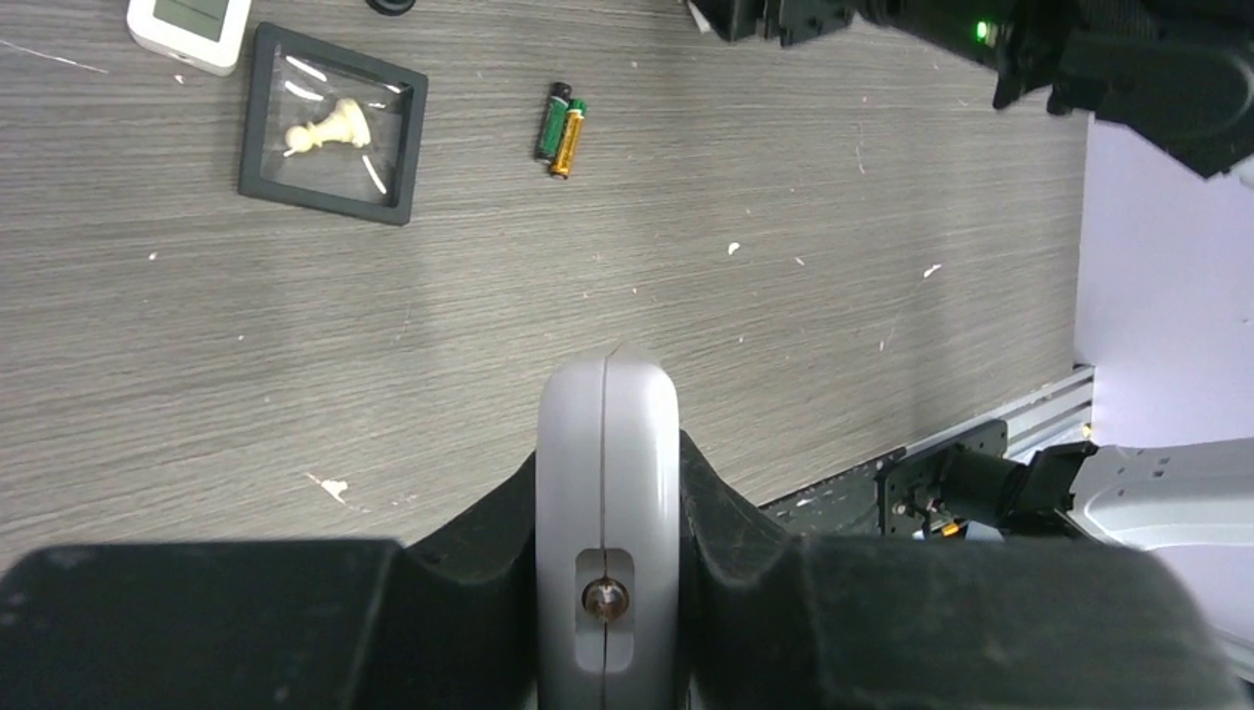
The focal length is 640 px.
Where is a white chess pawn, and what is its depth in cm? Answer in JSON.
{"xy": [346, 129], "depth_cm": 27.7}
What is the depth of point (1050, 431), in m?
0.717
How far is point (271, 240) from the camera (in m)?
0.282
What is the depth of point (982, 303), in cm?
60.8
